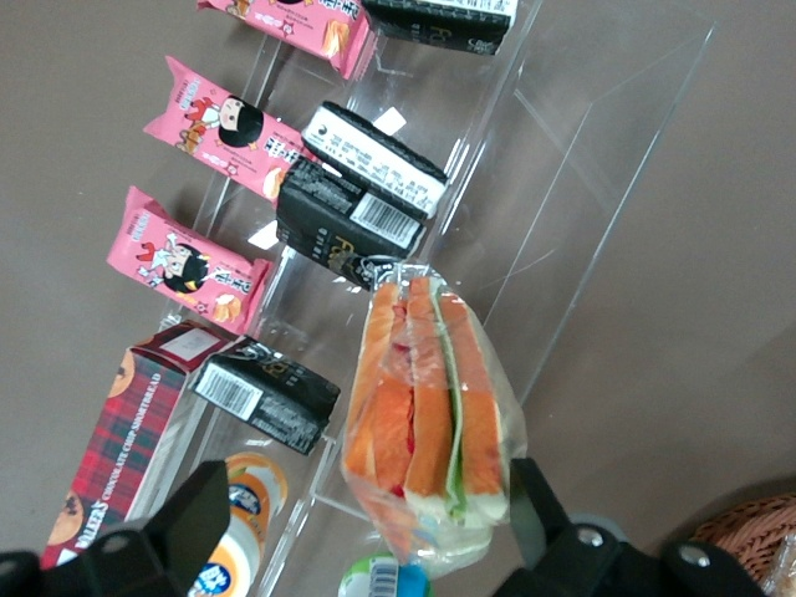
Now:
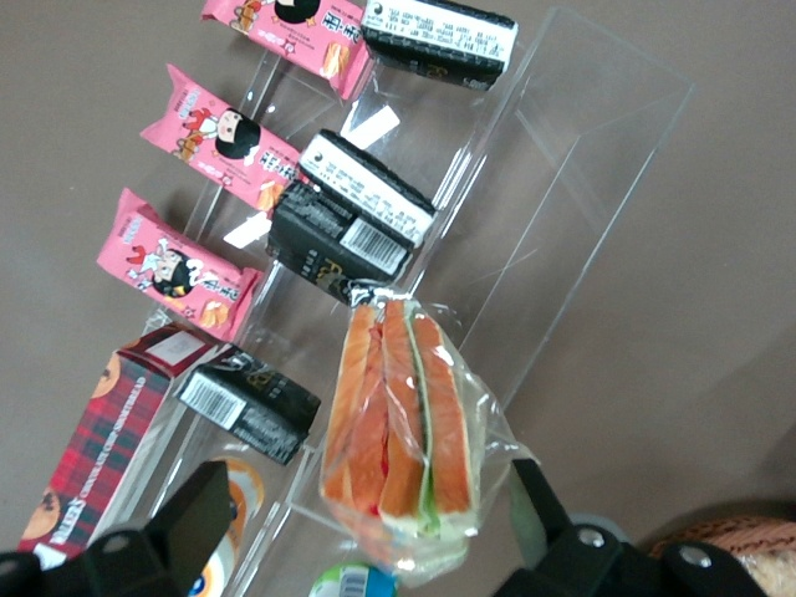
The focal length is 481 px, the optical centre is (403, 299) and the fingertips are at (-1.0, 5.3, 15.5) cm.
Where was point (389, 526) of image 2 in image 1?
[413, 510]
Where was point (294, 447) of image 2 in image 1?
[314, 435]
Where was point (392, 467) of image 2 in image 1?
[418, 445]
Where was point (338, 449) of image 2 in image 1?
[361, 425]
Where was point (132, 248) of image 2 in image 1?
[141, 245]
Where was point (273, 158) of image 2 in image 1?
[277, 144]
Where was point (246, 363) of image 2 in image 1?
[262, 353]
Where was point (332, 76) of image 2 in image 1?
[333, 55]
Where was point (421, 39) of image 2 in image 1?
out of view
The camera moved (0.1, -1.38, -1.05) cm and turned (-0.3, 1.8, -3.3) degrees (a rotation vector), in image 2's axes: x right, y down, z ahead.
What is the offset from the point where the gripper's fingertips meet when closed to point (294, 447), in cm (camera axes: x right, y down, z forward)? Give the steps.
Same point in image 1: (314, 435)
Lens distortion: small
Without the rotation = (314, 435) rotated by (0.3, -1.8, 3.3) degrees = (291, 427)
Shift in y = 427 - 447 = -20 px
Pixels from centre = 427 - 299 = 128 px
Depth = (focal length × move down - pixels from centre × move ahead) / shift = (481 × (-1.38) - 128 × (-1.05)) / (-20) = (-663.78 - (-134.4)) / (-20) = -529.38 / (-20) = 26.5 cm
Right of the camera = (x - centre x) × depth / focal length = (294 - 403) × 26.5 / 481 = -6.0 cm
Down from the camera = (y - centre y) × depth / focal length = (447 - 299) × 26.5 / 481 = 8.2 cm
From the fingertips = (right, down, depth) - fingertips = (-6.0, 8.2, 26.5) - (-1.0, 5.3, 15.5) = (-5.0, 2.9, 11.0) cm
Would the fingertips close on that exact spot? no
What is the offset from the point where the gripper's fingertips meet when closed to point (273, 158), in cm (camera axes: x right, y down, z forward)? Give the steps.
Same point in image 1: (277, 144)
Lens distortion: small
Without the rotation = (277, 144) rotated by (0.3, -1.8, 3.3) degrees = (270, 132)
Shift in y = 132 - 158 = -26 px
Pixels from centre = 132 - 299 = -167 px
Depth = (focal length × move down - pixels from centre × move ahead) / shift = (481 × (-1.38) - (-167) × (-1.05)) / (-26) = (-663.78 - 175.35) / (-26) = -839.13 / (-26) = 32.3 cm
Right of the camera = (x - centre x) × depth / focal length = (273 - 403) × 32.3 / 481 = -8.7 cm
Down from the camera = (y - centre y) × depth / focal length = (158 - 299) × 32.3 / 481 = -9.5 cm
From the fingertips = (right, down, depth) - fingertips = (-8.7, -9.5, 32.3) - (-1.0, 5.3, 15.5) = (-7.7, -14.8, 16.8) cm
Would the fingertips close on that exact spot? no
